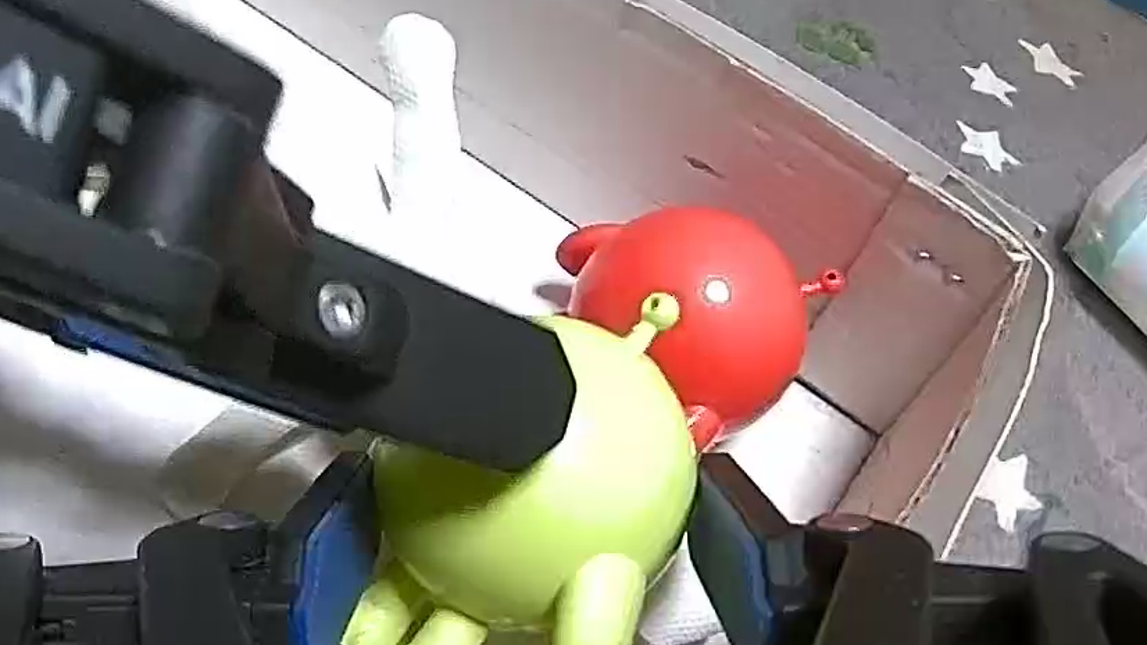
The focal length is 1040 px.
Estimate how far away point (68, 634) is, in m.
0.082
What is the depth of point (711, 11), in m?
0.363
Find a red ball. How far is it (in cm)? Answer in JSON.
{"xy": [728, 357], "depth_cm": 19.4}
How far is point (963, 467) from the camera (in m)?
0.150
